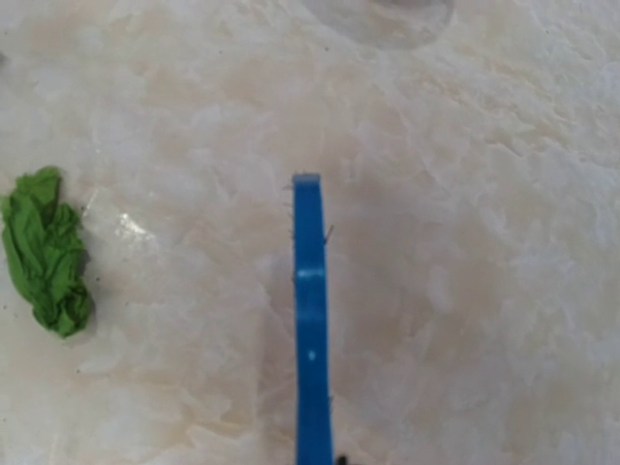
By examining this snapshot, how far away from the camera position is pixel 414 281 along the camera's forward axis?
25.6 centimetres

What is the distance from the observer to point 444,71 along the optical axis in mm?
295

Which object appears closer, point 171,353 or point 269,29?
point 171,353

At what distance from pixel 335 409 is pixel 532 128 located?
0.218 m

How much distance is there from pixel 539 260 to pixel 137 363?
232mm

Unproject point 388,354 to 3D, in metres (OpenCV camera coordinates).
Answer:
(0.042, 0.061, 0.243)

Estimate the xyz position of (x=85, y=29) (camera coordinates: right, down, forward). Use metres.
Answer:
(-0.117, -0.108, 0.239)

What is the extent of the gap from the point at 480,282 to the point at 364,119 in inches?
4.40

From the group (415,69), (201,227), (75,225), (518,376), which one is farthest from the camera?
(415,69)

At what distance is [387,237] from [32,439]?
0.196 meters

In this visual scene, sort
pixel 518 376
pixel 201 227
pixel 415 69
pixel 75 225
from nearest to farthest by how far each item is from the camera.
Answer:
pixel 75 225
pixel 201 227
pixel 518 376
pixel 415 69

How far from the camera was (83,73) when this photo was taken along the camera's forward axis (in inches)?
9.17

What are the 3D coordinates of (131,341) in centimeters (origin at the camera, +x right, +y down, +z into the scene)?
(-7.8, 4.9, 21.1)

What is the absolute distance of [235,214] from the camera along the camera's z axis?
0.781 feet

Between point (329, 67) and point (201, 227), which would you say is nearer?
point (201, 227)

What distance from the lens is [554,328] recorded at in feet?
0.900

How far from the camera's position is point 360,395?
234 mm

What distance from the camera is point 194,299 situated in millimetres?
223

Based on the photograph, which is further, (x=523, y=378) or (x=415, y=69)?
(x=415, y=69)

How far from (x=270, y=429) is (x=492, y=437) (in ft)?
0.403

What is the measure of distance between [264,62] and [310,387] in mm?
199

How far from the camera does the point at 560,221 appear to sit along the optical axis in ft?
0.964

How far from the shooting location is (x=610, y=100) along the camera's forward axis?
338 millimetres
